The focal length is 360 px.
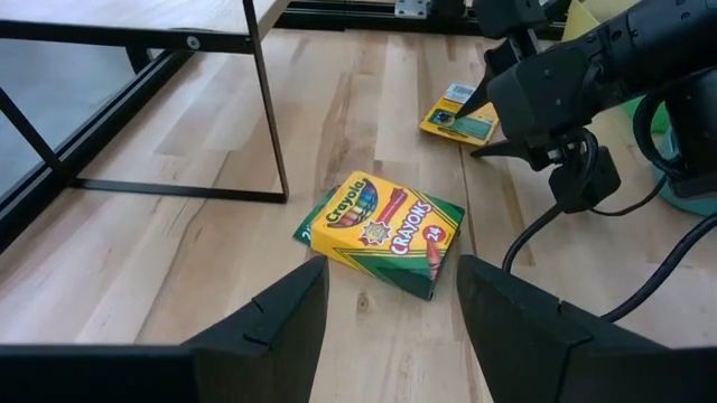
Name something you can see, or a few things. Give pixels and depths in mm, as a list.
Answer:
- crayon box (381, 231): 262 mm

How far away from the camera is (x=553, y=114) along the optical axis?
0.735 feet

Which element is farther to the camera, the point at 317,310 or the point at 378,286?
the point at 378,286

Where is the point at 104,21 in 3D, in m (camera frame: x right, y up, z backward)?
(-0.153, 0.109, -0.213)

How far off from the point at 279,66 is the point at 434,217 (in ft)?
1.096

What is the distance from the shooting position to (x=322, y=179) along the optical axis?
337mm

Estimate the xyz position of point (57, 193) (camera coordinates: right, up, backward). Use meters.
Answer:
(-0.268, 0.011, -0.316)

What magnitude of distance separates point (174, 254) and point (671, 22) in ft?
1.165

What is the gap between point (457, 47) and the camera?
1.761 feet

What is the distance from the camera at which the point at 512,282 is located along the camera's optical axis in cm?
8.6

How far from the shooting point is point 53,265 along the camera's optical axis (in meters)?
0.269

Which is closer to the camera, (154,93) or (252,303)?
(252,303)

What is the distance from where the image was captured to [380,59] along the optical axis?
504 mm

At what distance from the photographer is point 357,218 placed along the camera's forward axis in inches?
10.65

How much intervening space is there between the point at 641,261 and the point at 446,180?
16.4 cm

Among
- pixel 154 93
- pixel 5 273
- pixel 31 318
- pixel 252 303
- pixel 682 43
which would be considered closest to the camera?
pixel 252 303

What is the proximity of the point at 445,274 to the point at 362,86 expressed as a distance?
27.9cm

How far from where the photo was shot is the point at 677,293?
0.259m
